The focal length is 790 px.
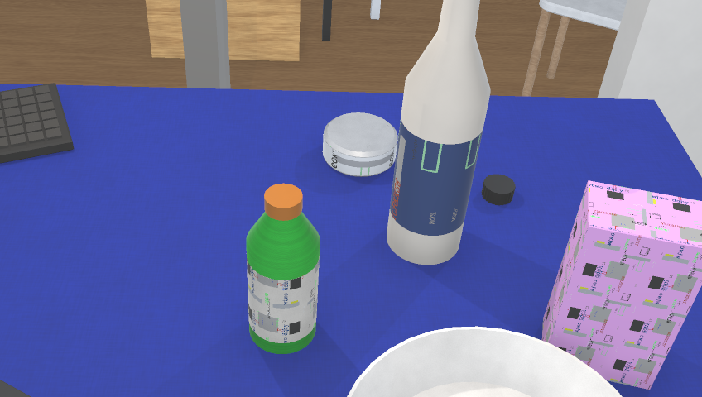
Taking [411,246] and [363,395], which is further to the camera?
[411,246]

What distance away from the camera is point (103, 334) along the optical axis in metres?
0.703

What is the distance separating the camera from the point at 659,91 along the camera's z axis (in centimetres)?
167.6

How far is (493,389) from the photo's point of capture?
26.68 inches

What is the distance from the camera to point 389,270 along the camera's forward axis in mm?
785

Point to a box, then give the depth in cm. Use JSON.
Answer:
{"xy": [626, 281], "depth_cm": 62.1}

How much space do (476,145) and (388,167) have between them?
0.650ft

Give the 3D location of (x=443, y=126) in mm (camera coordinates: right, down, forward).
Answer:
(80, -62, 686)

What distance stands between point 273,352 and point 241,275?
0.332ft

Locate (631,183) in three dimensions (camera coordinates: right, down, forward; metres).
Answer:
(0.324, -0.018, 0.917)

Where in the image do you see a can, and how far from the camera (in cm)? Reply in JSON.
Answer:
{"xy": [359, 144], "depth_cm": 88.4}

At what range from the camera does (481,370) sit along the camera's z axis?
2.234ft

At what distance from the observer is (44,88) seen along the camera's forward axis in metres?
0.963

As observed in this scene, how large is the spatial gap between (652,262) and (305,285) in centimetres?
27.2

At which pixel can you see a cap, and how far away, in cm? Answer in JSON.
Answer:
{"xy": [498, 189], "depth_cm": 86.7}

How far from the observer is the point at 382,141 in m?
0.891

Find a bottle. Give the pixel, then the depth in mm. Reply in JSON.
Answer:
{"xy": [282, 273], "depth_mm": 633}

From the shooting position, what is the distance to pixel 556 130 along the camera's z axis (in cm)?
99.1

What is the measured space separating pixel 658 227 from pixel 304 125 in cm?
48.1

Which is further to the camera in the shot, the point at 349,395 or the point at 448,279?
the point at 448,279

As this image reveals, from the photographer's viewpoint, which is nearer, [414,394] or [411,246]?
[414,394]
